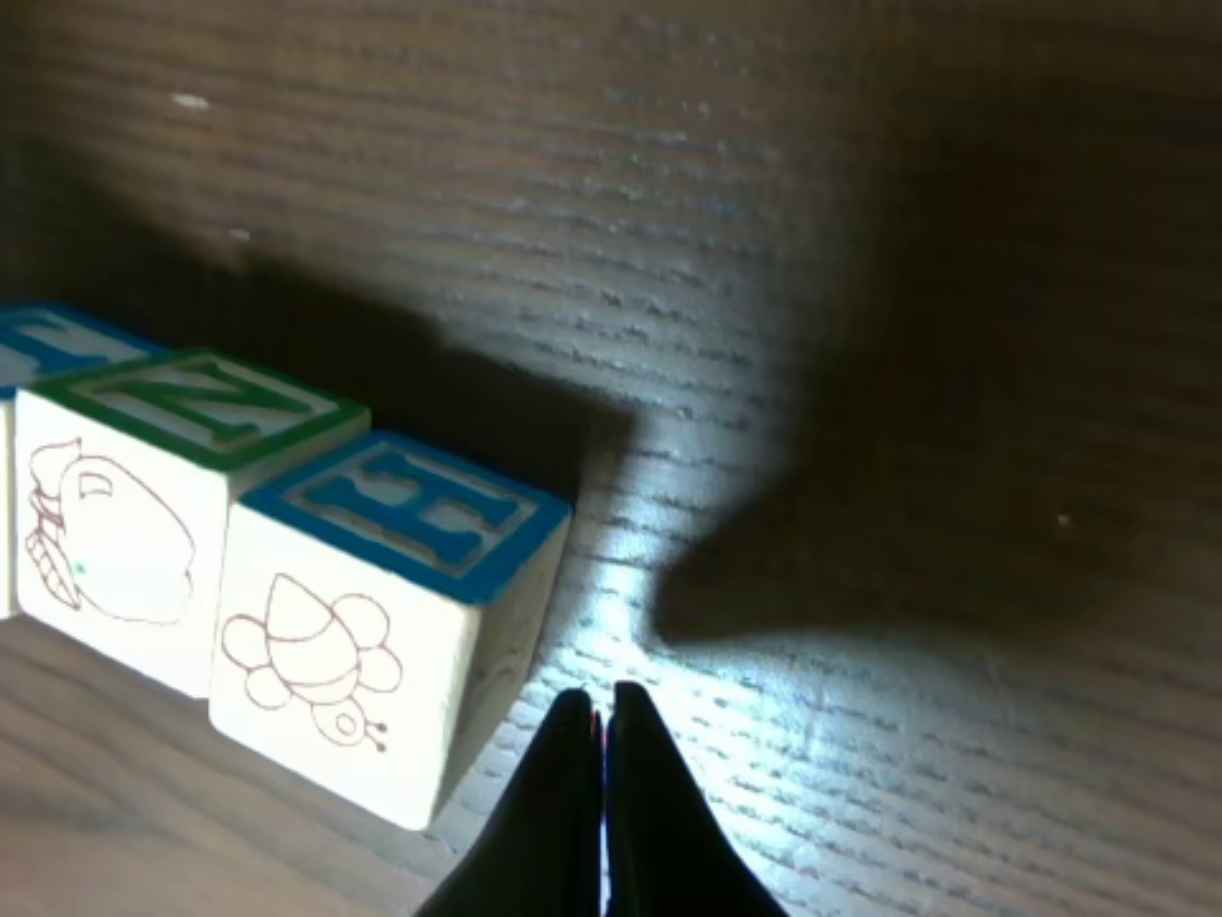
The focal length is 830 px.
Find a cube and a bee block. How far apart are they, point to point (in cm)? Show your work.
Cube: at (164, 431), depth ≈ 9.1 cm
Bee block: at (395, 548), depth ≈ 8.6 cm
Difference across the image ≈ 3.0 cm
Depth difference = 9.1 - 8.6 = 0.5 cm
Total distance = sqrt(difference across the image^2 + depth difference^2) = sqrt(3.0^2 + 0.5^2) = 3.0 cm
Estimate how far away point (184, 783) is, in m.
0.145
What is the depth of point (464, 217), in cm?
9.8
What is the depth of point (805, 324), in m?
0.089
